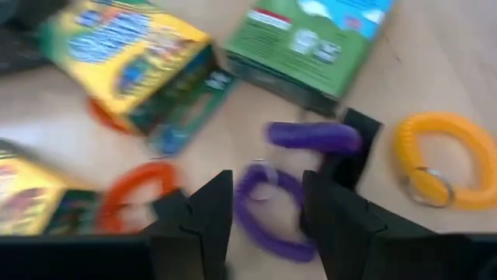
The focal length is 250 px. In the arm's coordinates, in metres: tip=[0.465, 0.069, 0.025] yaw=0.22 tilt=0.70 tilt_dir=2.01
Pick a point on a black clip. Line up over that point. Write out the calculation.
Black clip: pixel (354, 168)
Going straight down, the gripper lands at: (277, 190)
Gap right in the picture ≈ 0.037 m
Gap up in the picture ≈ 0.007 m
Picture right, in the arm's axes = (cos(yaw), sin(yaw)) = (cos(0.22), sin(0.22)) = (0.976, 0.218)
Picture up, in the arm's axes = (-sin(yaw), cos(yaw)) = (-0.218, 0.976)
Move = gap right × picture right + gap up × picture up = 0.037 × (0.976, 0.218) + 0.007 × (-0.218, 0.976) = (0.035, 0.015) m
New position = tip + move = (0.465, 0.069) + (0.035, 0.015) = (0.500, 0.084) m
Distance to move = √(0.035² + 0.015²) = 0.038 m
Lined up to begin with (within 0.02 m)? 0.038 ≥ 0.02, so no
